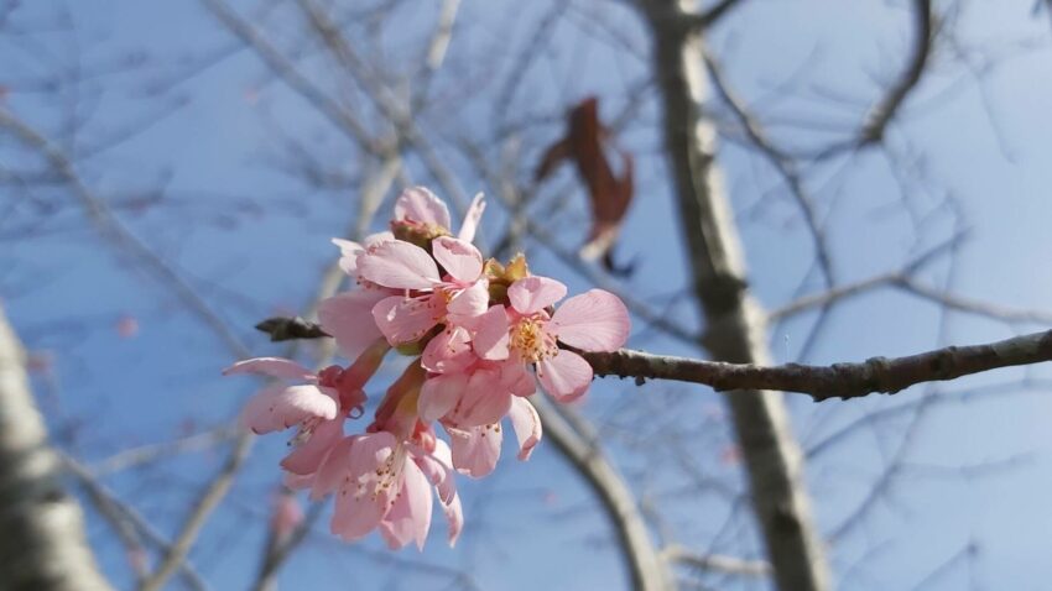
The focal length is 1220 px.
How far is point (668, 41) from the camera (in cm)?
44.0
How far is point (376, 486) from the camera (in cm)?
22.3
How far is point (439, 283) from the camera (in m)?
0.21
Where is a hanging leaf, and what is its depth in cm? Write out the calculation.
Pixel: (595, 178)
Edge pixels: (578, 104), (618, 273)
Size in pixels = sqrt((618 - 578)**2 + (273 - 104)**2) = 174 px
Physical size ~ 6.5 cm
Distance from the camera = focal length * physical size / size in pixels = 1220 * 6.5 / 174 = 45.6 cm
